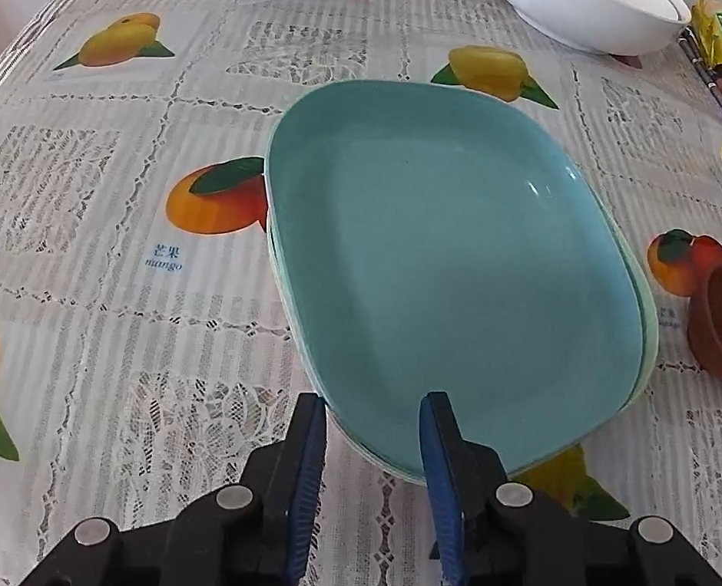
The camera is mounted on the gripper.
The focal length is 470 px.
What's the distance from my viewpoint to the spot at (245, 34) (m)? 0.268 metres.
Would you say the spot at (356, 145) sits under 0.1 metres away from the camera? No.
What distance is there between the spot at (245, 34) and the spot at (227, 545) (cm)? 29.5 centimetres.
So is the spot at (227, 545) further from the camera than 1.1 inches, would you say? Yes.
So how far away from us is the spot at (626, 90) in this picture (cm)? 29.2 centimetres.
